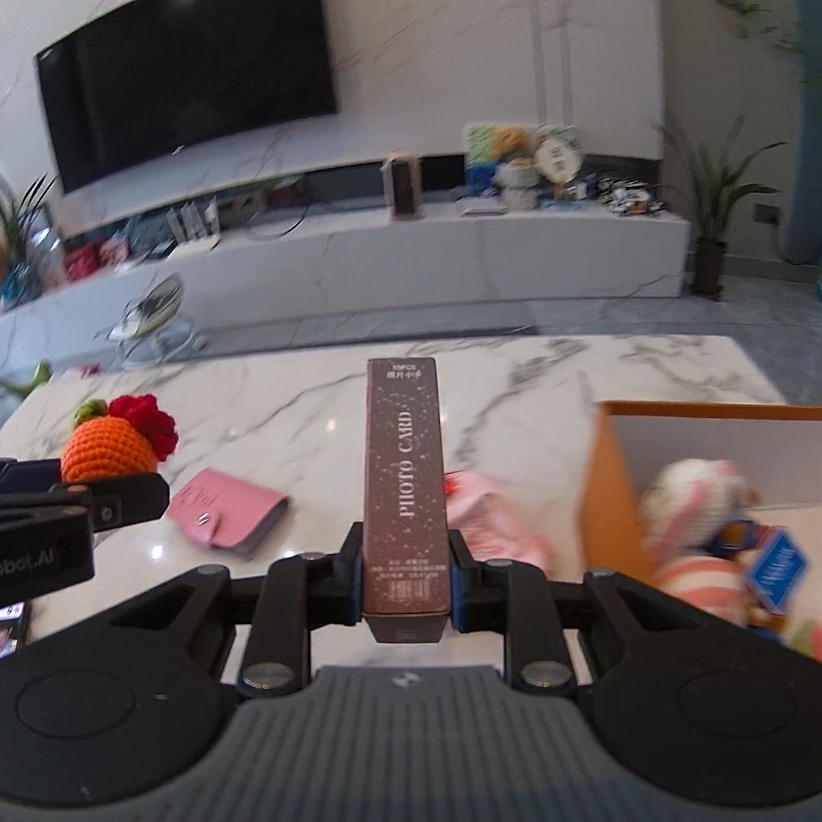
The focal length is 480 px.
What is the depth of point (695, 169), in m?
1.337
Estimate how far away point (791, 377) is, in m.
1.124
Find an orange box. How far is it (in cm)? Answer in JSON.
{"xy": [808, 460], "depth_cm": 29.0}
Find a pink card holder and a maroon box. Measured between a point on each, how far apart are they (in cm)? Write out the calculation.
Pink card holder: at (218, 509), depth ≈ 38.2 cm
Maroon box: at (408, 592), depth ≈ 10.0 cm
Offset across the image ≈ 16.8 cm
Depth offset = 38.2 - 10.0 = 28.2 cm
Distance = sqrt(offset across the image^2 + depth offset^2) = sqrt(16.8^2 + 28.2^2) = 32.8 cm
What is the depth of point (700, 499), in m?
0.224
